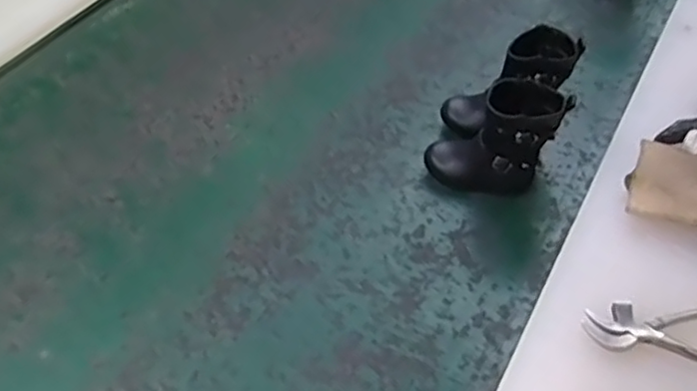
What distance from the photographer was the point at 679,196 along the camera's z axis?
72.3 cm

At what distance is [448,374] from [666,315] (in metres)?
0.226

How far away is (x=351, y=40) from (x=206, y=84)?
24.9cm

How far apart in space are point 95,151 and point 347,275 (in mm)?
411

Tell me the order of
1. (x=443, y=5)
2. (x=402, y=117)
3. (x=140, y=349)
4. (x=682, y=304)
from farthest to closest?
(x=443, y=5) → (x=402, y=117) → (x=140, y=349) → (x=682, y=304)

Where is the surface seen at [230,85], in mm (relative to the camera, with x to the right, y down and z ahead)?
(-179, -169, 1014)

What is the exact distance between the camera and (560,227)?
79.7cm

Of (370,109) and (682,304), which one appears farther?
(370,109)

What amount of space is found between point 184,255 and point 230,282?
2.91 inches

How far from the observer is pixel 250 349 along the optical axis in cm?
73.4

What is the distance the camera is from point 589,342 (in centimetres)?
67.8

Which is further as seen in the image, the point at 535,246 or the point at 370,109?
the point at 370,109

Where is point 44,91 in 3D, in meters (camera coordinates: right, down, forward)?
(-0.459, -0.159, 1.027)

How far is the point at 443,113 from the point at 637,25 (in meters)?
0.412

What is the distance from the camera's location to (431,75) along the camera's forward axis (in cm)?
99.3

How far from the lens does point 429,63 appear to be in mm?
1016

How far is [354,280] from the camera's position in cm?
77.6

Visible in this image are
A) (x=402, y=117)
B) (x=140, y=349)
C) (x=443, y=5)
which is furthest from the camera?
(x=443, y=5)

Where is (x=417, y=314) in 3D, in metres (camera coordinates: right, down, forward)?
(0.078, 0.132, 0.743)

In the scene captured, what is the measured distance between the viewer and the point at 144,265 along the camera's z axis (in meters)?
0.815

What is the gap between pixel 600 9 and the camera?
1.088m

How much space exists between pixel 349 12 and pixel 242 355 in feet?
2.151

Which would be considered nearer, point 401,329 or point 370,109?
point 401,329
